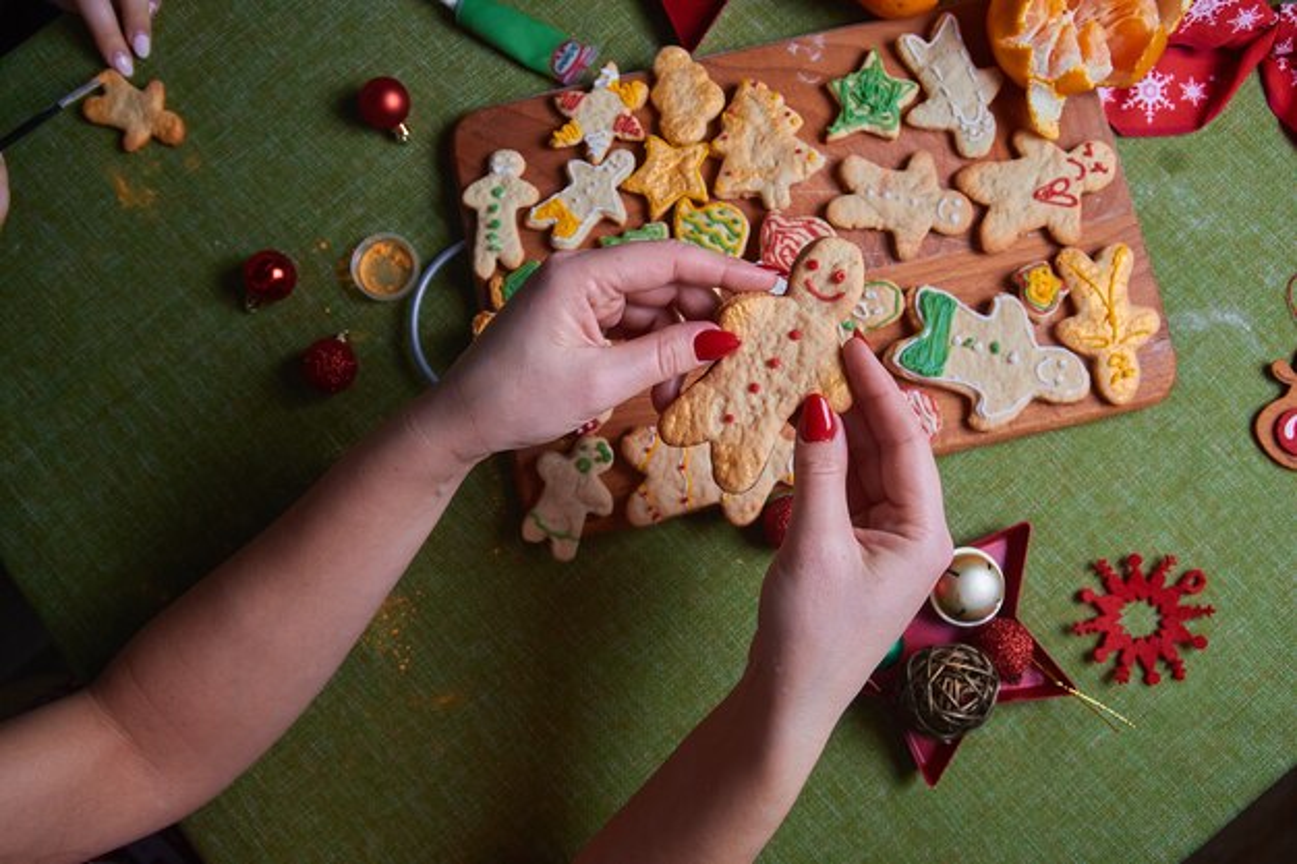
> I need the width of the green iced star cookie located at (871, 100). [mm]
52 millimetres
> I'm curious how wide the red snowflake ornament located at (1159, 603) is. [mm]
72 millimetres
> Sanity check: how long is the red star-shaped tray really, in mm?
141 millimetres
